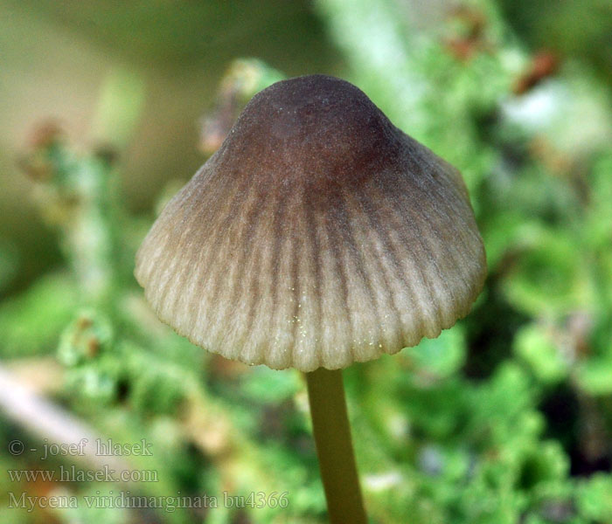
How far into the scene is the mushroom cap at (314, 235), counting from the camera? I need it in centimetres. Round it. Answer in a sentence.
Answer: From the viewpoint of this photo, the mushroom cap at (314, 235) is 5cm away.
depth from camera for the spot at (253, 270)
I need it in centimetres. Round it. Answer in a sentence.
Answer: The range from the camera to the spot at (253, 270) is 5cm.
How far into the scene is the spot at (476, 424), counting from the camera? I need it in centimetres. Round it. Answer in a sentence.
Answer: The distance from the camera to the spot at (476, 424) is 7cm.
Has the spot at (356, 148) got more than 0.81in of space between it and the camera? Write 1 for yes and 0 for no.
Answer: 1
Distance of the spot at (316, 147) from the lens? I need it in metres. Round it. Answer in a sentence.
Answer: In camera coordinates, the spot at (316, 147) has a depth of 0.05m.
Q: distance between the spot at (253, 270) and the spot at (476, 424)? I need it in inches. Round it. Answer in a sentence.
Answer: The spot at (253, 270) and the spot at (476, 424) sit about 1in from each other.
